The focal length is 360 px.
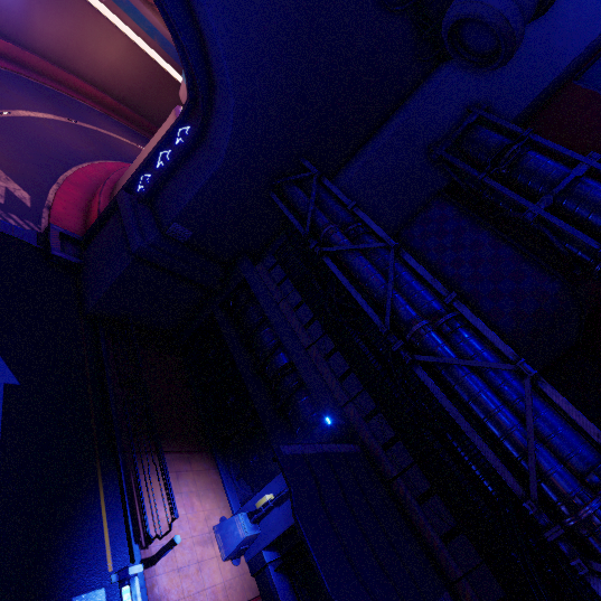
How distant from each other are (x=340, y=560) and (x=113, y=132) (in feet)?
140

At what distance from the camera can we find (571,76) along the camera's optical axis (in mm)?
14721

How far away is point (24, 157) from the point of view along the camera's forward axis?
21086 mm

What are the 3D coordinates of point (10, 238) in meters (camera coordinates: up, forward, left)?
(2.58, 15.51, 11.93)

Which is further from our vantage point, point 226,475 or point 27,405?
point 226,475

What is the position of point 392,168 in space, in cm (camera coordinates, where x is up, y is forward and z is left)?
(594, 1572, -417)

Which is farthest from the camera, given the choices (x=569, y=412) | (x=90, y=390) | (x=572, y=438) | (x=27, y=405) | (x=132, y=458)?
(x=90, y=390)

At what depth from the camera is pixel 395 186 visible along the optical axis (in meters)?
15.9

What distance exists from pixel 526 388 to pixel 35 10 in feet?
140

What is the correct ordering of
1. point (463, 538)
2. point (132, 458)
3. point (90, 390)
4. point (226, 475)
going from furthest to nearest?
point (226, 475)
point (90, 390)
point (132, 458)
point (463, 538)

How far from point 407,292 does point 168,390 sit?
1056 centimetres

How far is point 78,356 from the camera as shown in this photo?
13584mm

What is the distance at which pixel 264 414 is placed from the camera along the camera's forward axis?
13457 millimetres

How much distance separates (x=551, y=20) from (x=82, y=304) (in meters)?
22.6

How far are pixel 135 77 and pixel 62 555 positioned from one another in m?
47.9

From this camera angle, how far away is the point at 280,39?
11832 millimetres

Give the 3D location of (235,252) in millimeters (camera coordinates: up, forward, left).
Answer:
(2288, 17002, 2985)

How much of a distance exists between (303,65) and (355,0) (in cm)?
265

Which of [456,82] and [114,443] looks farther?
[456,82]

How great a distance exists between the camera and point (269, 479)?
13.3 meters

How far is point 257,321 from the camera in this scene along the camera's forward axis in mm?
15370

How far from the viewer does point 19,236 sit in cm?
1588

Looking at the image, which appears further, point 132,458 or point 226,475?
point 226,475
